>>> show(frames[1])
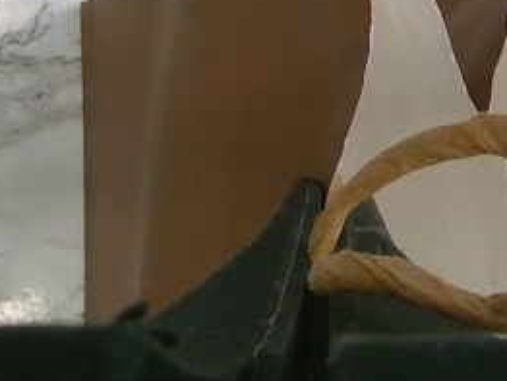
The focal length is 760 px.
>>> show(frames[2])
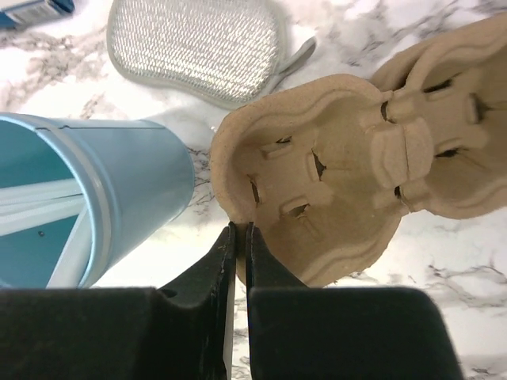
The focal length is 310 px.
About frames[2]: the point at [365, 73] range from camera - 10.3 inches
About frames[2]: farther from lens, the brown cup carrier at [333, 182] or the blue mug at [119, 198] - the brown cup carrier
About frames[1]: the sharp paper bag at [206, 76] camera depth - 8.2 inches
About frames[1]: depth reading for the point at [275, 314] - 3.4 inches
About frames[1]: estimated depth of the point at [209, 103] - 8.1 inches
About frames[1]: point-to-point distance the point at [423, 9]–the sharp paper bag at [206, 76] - 3.0 inches
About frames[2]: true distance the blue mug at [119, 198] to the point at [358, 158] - 5.4 inches
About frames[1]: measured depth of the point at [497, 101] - 6.1 inches
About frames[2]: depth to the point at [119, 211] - 6.5 inches
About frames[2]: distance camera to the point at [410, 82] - 6.6 inches
